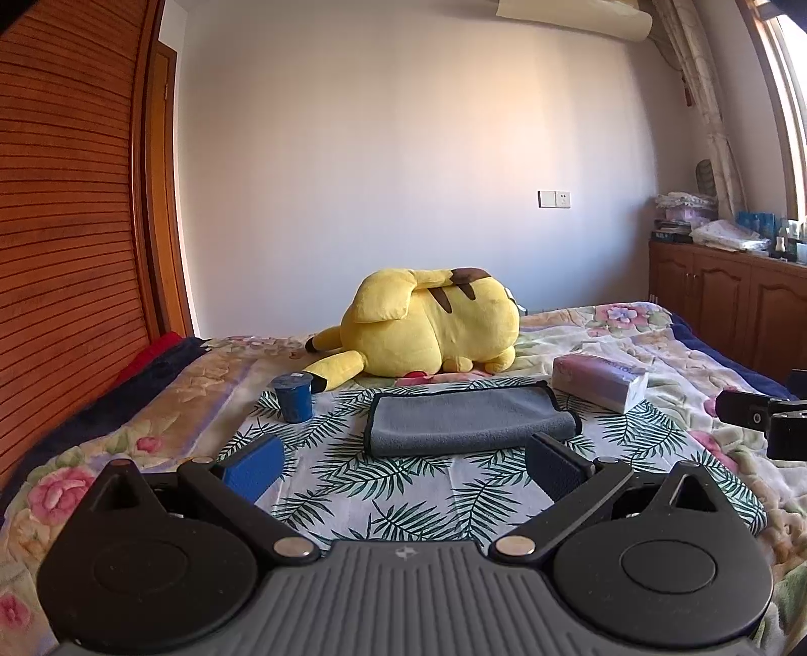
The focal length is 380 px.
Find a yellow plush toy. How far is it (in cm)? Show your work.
Pixel: (449, 320)
Opposite edges: (404, 269), (415, 370)
Size in the image = √((415 - 404)² + (370 - 269)²) = 102 px
Actual size ≈ 20.7 cm
Distance from the camera = focal length · actual size / size in the image = 380 · 20.7 / 102 = 77.1 cm
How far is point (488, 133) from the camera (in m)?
1.512
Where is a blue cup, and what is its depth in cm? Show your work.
Pixel: (292, 388)
Opposite edges: (292, 373), (292, 423)
Size in the image = 423 - 373 = 50 px
Actual size ≈ 7.8 cm
Distance from the camera = focal length · actual size / size in the image = 380 · 7.8 / 50 = 59.3 cm
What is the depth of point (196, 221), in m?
1.616
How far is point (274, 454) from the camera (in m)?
0.130
